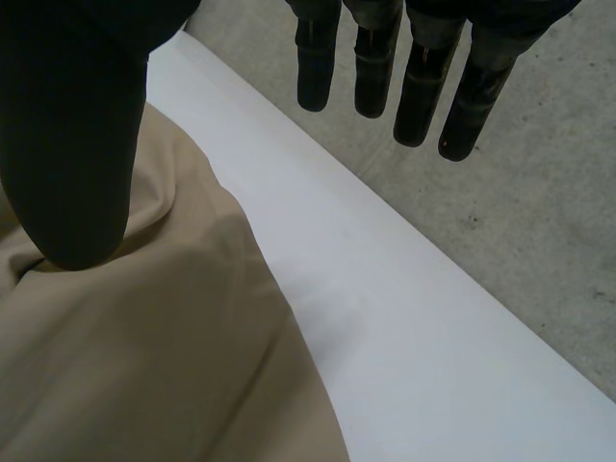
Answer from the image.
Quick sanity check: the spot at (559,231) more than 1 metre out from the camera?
No.
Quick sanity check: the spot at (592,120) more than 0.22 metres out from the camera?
Yes.
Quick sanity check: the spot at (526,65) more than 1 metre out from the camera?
No.
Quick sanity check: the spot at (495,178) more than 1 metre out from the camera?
No.
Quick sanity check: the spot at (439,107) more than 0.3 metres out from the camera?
Yes.
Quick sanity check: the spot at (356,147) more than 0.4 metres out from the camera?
Yes.
